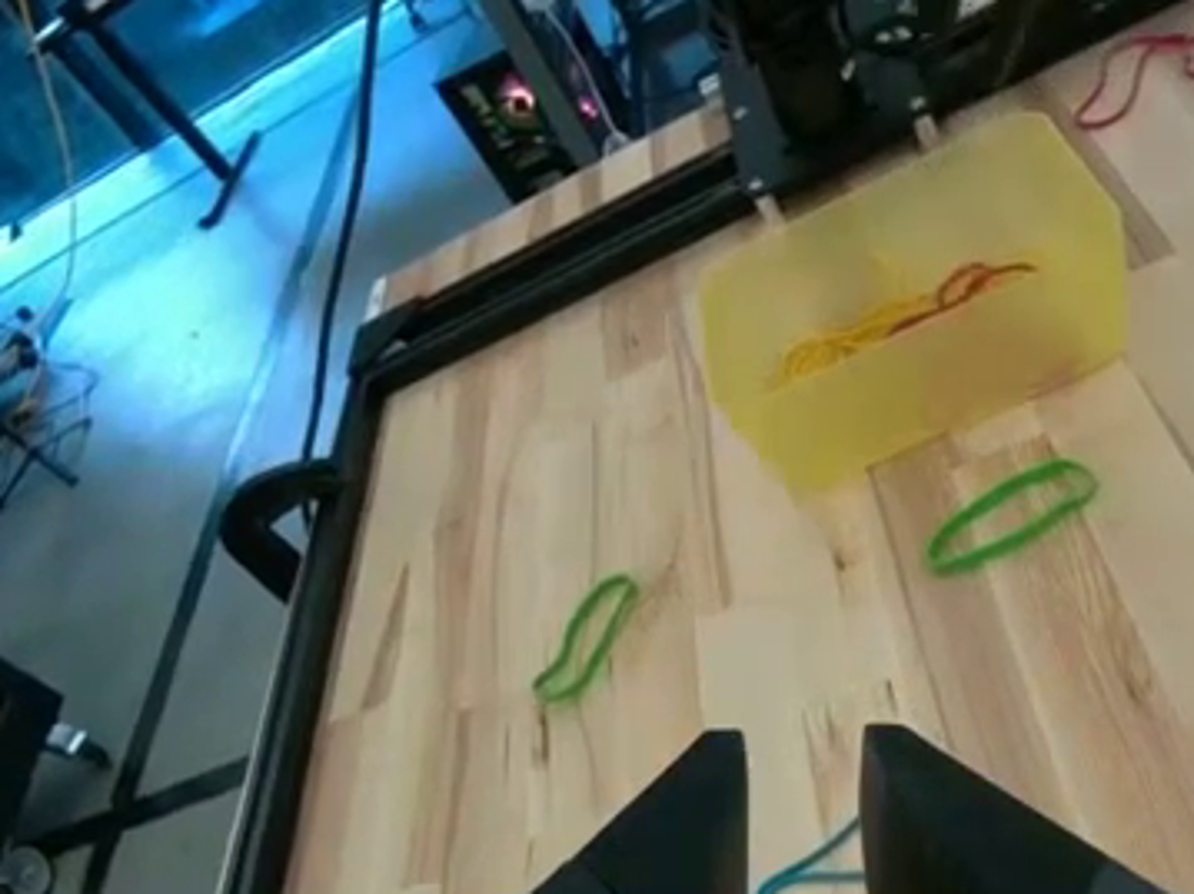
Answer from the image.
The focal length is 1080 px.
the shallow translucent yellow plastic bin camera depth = 539 mm
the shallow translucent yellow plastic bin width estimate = 193 mm
